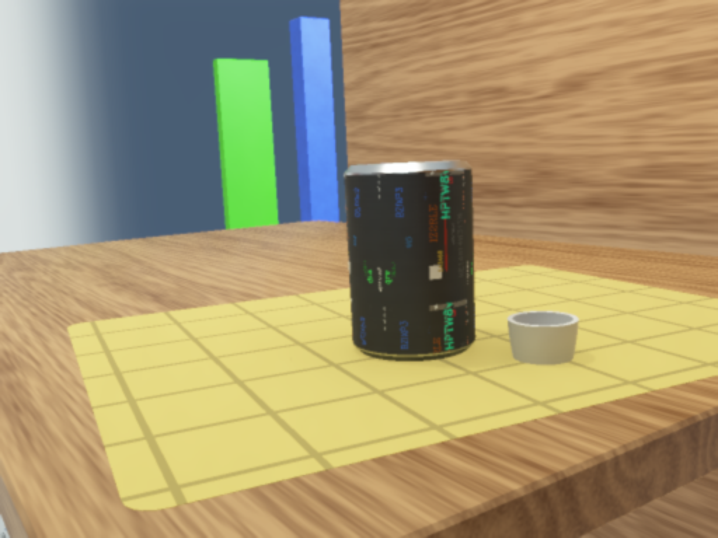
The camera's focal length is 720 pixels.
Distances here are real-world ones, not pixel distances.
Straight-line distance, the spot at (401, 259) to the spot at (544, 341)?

87 mm

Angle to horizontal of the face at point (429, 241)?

90 deg

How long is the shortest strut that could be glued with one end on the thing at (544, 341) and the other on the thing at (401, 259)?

21 mm

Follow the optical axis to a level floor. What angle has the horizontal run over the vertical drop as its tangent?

81 deg

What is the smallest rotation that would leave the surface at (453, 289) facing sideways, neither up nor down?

0 deg

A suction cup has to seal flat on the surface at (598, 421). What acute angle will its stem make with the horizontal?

90 deg

